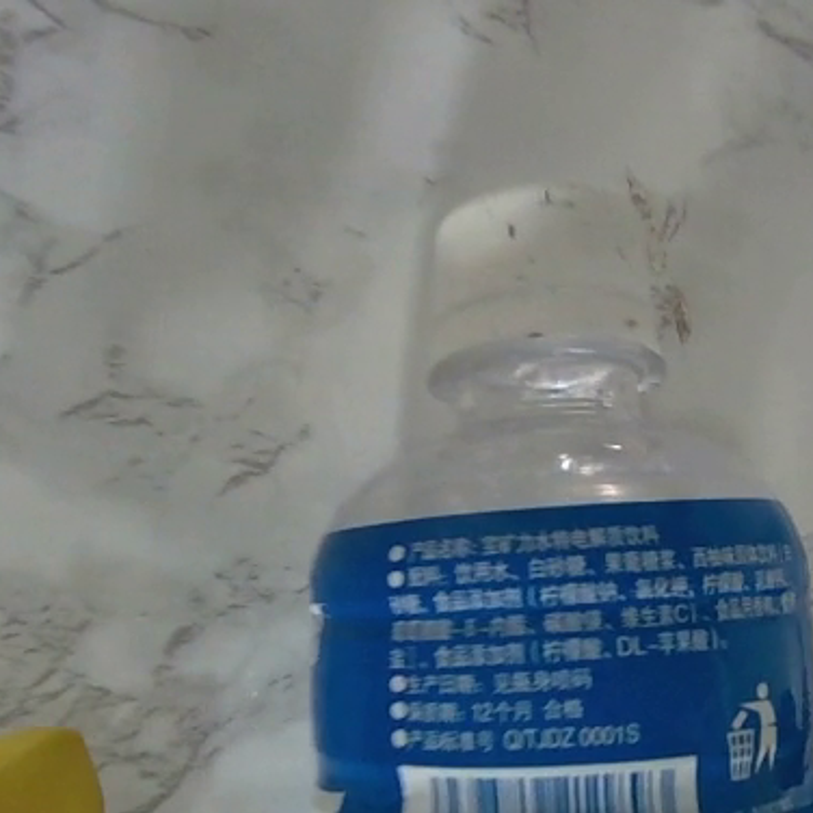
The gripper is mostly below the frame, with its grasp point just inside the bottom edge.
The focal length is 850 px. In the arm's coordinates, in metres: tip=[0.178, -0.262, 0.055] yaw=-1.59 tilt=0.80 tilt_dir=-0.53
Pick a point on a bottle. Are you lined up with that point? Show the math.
Bottle: at (571, 716)
Spot straight below the gripper: (522, 779)
Gap right in the picture ≈ -0.003 m
Gap up in the picture ≈ 0.008 m
Picture right, in the arm's axes = (cos(yaw), sin(yaw)) = (cos(-1.59), sin(-1.59)) = (-0.019, -1.000)
Picture up, in the arm's axes = (-sin(yaw), cos(yaw)) = (1.000, -0.019)
Move = gap right · picture right + gap up · picture up = -0.003 · (-0.019, -1.000) + 0.008 · (1.000, -0.019) = (0.008, 0.003) m
Target = tip + move = (0.178, -0.262) + (0.008, 0.003) = (0.186, -0.259) m
Distance to move = √(0.008² + 0.003²) = 0.009 m
Lined up (within 0.02 m)? 0.009 < 0.02, so yes
